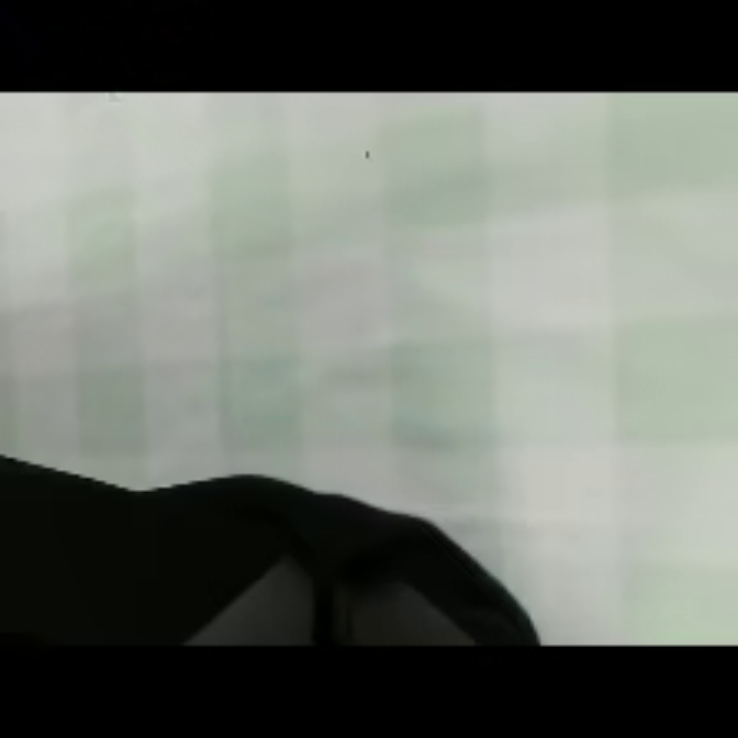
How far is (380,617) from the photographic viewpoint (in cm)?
14.1

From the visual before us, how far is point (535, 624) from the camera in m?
0.266

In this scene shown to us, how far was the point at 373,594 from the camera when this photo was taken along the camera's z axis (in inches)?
5.99

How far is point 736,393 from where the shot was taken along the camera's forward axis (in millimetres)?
238

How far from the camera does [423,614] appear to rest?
0.143 meters

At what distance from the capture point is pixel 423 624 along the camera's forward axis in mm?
138

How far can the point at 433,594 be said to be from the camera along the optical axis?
27.5 cm
